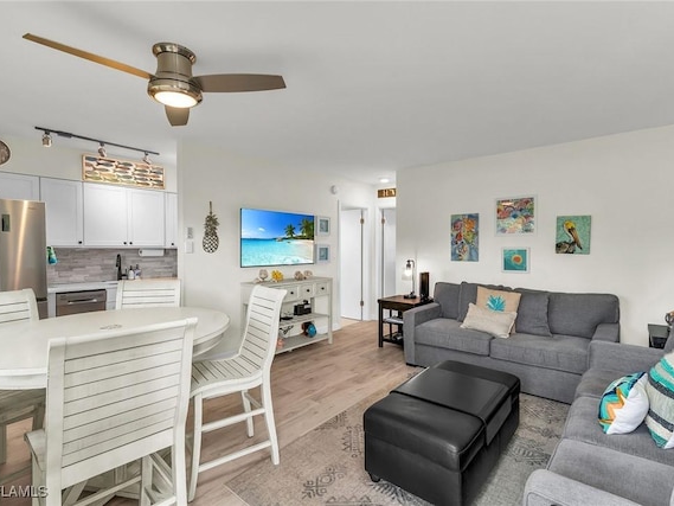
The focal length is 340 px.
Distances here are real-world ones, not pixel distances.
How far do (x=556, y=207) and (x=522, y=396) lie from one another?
6.65 feet

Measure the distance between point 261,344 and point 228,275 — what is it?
1.95 m

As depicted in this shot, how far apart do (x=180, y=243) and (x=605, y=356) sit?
3.78 m

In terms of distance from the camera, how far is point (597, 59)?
1.99 metres

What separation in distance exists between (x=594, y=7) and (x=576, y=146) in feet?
7.84

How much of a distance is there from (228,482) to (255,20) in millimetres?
2462

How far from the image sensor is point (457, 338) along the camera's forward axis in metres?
3.39

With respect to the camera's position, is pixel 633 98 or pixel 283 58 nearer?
pixel 283 58

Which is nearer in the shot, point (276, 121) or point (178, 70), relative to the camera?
point (178, 70)

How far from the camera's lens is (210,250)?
149 inches

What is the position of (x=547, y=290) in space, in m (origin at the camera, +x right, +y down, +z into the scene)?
(2.33, 0.42, 3.72)

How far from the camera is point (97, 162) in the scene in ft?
13.6

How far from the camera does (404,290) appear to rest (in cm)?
508

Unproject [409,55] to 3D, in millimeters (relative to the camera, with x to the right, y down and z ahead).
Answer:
(416, -1134, 1955)

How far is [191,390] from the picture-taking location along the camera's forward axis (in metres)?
1.88

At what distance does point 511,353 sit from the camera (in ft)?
10.1

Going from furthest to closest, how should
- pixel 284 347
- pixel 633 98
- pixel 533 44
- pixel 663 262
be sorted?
pixel 284 347 > pixel 663 262 > pixel 633 98 > pixel 533 44

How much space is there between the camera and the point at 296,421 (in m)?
2.62

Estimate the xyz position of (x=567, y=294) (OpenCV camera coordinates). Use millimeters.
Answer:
(2359, 424, 3439)

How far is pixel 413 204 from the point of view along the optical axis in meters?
4.77

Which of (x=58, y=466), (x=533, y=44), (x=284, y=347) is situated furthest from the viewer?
(x=284, y=347)

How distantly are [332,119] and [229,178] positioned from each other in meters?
1.58

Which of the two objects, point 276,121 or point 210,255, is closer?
point 276,121
